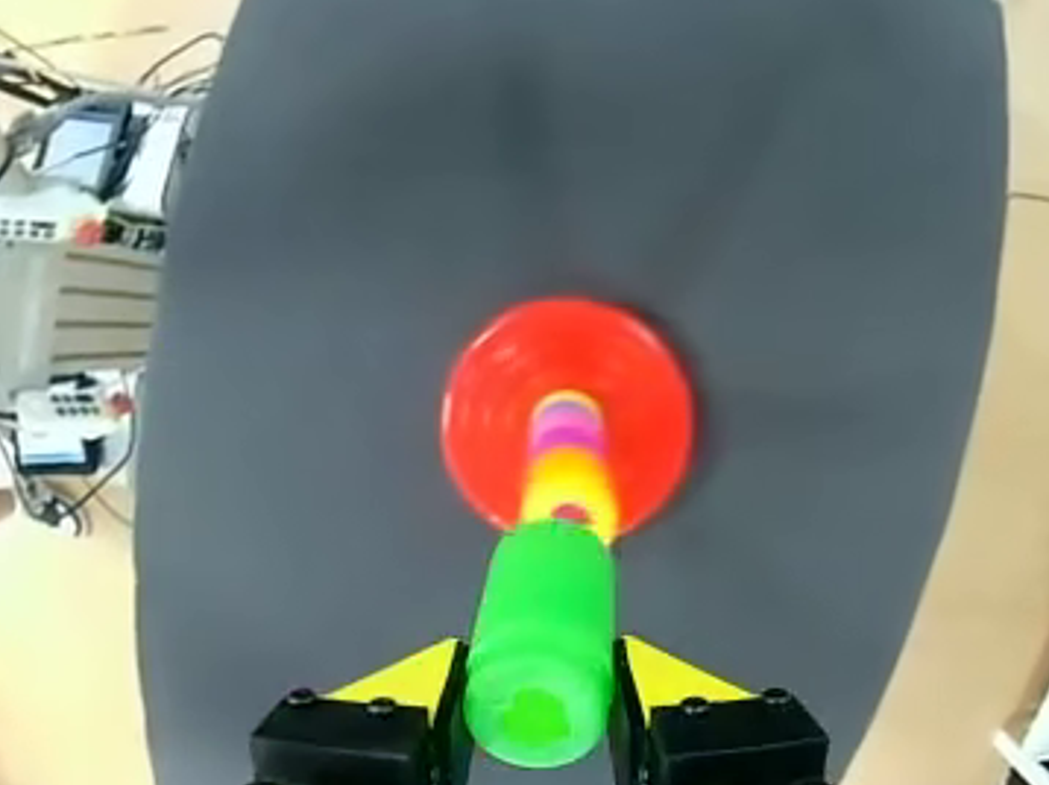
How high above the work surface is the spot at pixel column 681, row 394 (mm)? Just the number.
20
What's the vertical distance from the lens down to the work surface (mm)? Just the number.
432
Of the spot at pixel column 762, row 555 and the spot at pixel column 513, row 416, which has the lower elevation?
spot at pixel column 762, row 555
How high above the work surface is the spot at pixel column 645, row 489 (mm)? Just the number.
23
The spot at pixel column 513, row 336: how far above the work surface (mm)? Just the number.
21
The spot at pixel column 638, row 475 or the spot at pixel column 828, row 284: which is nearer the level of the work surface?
spot at pixel column 828, row 284
